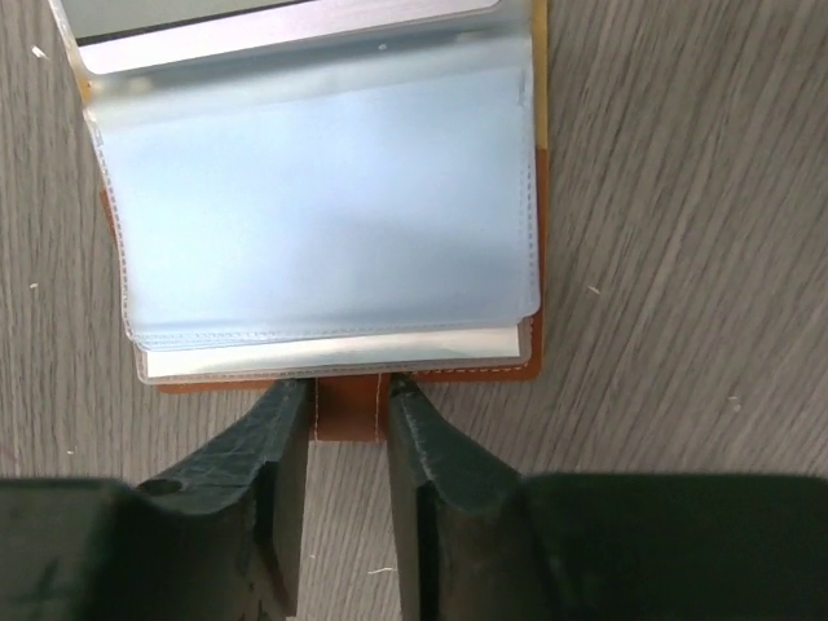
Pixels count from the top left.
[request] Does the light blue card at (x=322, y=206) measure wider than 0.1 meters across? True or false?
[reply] False
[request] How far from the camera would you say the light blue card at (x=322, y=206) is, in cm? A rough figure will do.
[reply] Looks like 12 centimeters.
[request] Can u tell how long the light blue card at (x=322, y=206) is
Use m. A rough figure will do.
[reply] It measures roughly 0.09 meters.
